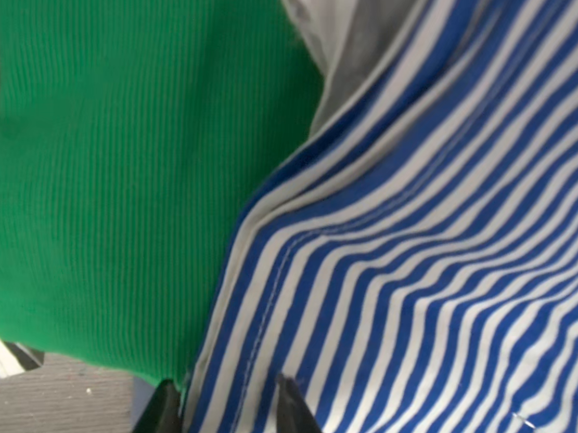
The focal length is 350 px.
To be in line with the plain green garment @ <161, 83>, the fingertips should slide 2 centimeters left.
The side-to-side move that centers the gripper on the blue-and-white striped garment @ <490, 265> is 7 centimeters right.
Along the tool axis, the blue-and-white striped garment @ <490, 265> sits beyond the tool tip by 2 centimeters.
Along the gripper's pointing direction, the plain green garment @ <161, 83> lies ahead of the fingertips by 4 centimeters.
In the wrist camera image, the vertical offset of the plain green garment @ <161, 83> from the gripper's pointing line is 7 centimeters up.
